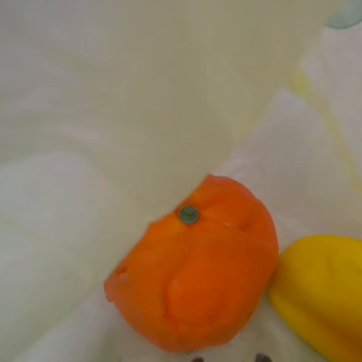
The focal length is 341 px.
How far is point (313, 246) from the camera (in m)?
0.163
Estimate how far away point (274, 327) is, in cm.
17.4
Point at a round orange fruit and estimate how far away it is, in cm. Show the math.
Pixel: (200, 269)
Edge pixels: (149, 226), (255, 310)
Span in pixels = sqrt((255 - 149)^2 + (310 - 226)^2) = 135 px
Actual span: about 5.4 cm
Distance from the camera = focal length * actual span / span in pixels = 341 * 5.4 / 135 = 13.6 cm
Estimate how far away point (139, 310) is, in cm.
13.1
